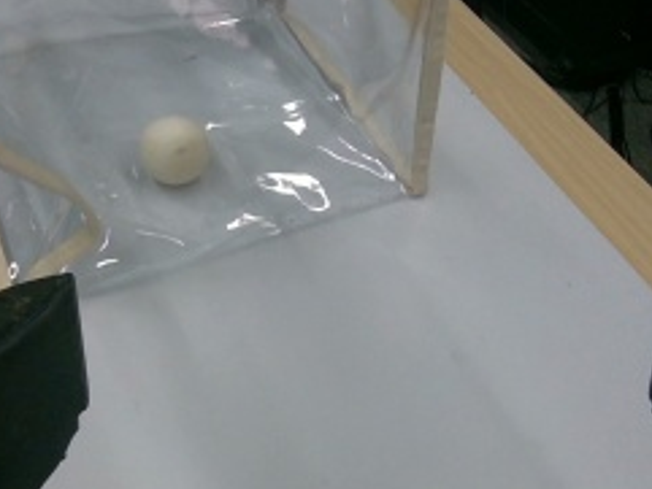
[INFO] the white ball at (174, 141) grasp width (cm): 3.7
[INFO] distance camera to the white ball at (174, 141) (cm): 32.4
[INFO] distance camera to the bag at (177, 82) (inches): 15.6
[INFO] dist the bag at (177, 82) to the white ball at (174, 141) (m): 0.092
